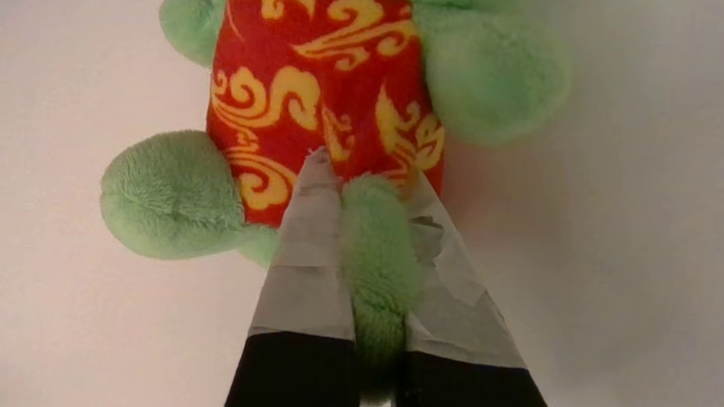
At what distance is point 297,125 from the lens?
13.8cm

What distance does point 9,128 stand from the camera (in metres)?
0.306

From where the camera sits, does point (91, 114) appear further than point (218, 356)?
Yes

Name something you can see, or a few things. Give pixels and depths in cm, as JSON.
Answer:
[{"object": "frog", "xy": [319, 68], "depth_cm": 13.4}]

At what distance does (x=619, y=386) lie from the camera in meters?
0.146

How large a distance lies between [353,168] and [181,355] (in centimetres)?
12.1

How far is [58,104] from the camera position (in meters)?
0.278

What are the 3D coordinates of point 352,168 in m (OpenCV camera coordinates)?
(-0.003, -0.009, 0.133)

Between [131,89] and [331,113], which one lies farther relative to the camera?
[131,89]

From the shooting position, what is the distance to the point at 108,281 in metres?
0.230

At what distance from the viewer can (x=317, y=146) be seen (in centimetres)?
13.8

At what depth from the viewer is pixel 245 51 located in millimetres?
138

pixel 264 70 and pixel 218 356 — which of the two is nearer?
pixel 264 70

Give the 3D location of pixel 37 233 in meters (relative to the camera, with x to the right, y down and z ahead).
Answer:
(-0.185, 0.017, 0.269)

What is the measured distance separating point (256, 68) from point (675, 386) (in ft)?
0.461

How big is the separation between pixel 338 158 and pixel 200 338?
0.352ft

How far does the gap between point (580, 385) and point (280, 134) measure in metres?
0.112

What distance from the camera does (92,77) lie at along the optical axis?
26.3cm
